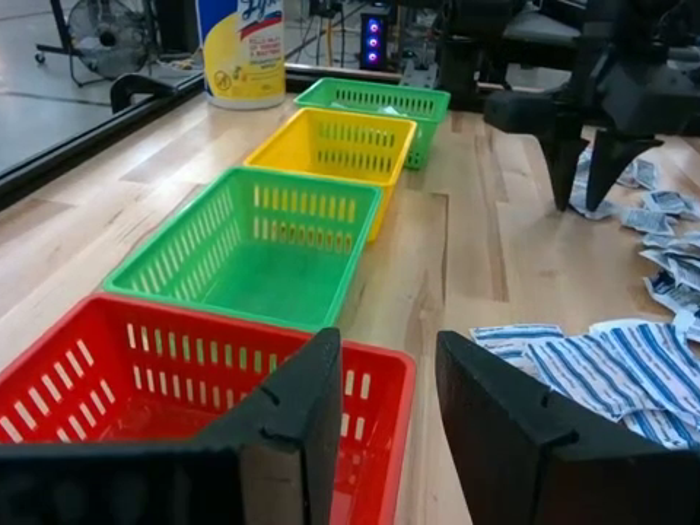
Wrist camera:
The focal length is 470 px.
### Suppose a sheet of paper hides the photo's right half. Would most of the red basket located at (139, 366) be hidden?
no

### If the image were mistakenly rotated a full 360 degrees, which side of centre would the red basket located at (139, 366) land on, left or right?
left

